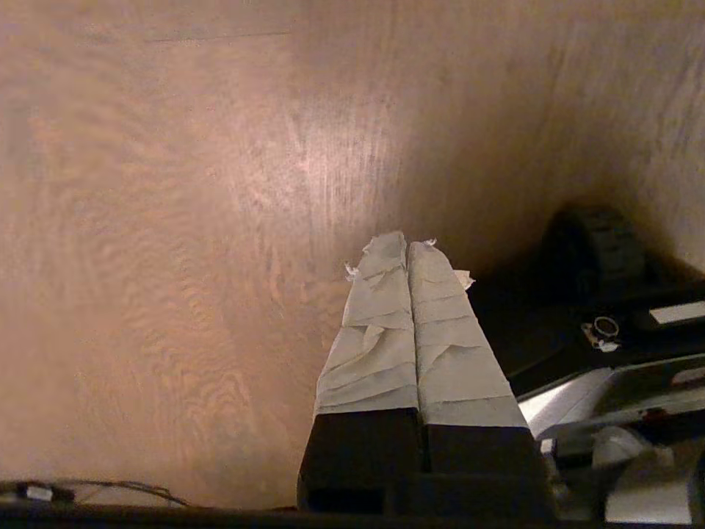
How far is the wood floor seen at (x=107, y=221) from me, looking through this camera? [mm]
512 millimetres.
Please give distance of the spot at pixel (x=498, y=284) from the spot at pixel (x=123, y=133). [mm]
Close to 510 millimetres.
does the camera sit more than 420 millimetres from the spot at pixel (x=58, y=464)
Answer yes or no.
Yes
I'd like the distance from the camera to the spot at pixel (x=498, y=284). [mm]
The depth is 686 millimetres.
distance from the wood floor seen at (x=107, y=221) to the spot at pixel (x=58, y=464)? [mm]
That's roughly 561 millimetres.
